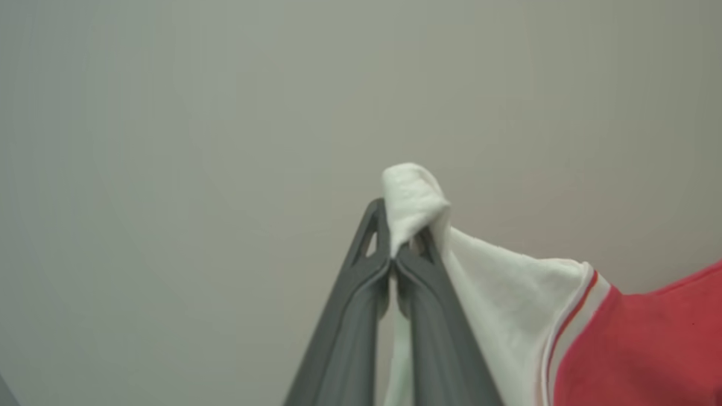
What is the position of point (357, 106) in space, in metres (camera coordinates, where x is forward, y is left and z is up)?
(0.348, 0.003, 0.094)

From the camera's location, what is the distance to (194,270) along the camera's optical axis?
374 millimetres

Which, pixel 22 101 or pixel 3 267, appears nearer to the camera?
pixel 22 101

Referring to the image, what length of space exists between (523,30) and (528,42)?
1.2cm

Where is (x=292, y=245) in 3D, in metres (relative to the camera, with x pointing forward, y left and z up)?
(0.370, 0.068, -0.042)

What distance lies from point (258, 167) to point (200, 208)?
0.231 ft

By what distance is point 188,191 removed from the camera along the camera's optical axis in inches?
14.05

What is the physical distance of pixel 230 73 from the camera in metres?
0.341

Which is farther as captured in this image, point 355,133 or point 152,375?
point 152,375

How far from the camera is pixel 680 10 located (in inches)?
12.96

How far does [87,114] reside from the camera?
1.125 ft

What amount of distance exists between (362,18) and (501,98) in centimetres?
15.6

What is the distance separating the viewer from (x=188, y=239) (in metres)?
0.366

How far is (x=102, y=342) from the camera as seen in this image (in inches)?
15.40

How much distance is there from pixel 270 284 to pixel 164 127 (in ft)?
0.603

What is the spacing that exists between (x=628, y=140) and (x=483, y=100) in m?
0.161

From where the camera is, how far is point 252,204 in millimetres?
361

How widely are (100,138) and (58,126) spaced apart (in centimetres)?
4.2

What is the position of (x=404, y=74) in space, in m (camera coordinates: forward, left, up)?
(0.343, -0.043, 0.125)

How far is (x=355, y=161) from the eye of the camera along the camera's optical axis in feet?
1.175

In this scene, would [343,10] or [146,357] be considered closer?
[343,10]
